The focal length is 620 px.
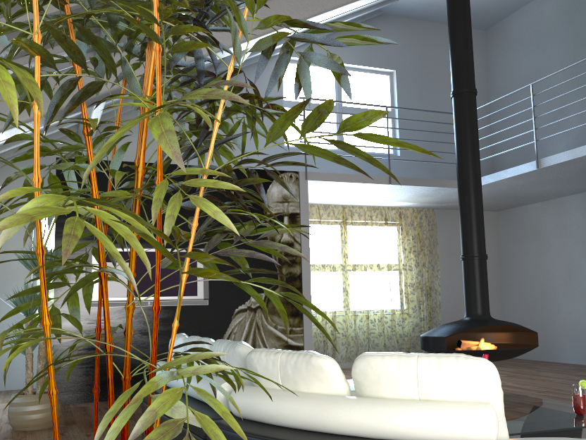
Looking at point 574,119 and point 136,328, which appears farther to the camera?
point 574,119

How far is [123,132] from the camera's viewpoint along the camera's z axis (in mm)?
931

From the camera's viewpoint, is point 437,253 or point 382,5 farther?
point 437,253

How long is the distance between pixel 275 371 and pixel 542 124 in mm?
8997

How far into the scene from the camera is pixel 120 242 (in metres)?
1.59

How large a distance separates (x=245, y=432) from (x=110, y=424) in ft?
3.23

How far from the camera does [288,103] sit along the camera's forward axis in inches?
387

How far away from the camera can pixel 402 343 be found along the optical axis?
1515cm

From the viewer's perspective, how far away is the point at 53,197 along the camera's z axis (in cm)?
104

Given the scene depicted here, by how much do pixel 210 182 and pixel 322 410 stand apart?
114 cm

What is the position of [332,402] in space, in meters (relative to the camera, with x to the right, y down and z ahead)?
(0.13, 0.60, 2.05)

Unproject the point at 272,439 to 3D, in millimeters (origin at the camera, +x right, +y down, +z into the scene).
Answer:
(-67, 738, 2081)

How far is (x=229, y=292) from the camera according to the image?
23.6 feet

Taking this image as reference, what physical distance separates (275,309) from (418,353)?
17.8 ft

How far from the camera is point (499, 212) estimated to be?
35.8ft

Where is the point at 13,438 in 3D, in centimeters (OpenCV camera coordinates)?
(-213, 167, 468)

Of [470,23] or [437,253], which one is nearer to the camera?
[470,23]

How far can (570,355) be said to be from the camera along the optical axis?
9.38 metres

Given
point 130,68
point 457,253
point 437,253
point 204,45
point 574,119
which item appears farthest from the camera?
point 437,253

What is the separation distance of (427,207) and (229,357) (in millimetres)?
8029

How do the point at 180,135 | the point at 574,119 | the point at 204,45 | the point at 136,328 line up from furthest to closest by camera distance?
the point at 574,119 → the point at 136,328 → the point at 180,135 → the point at 204,45

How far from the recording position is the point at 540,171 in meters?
7.69

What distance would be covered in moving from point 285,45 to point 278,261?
19.9ft
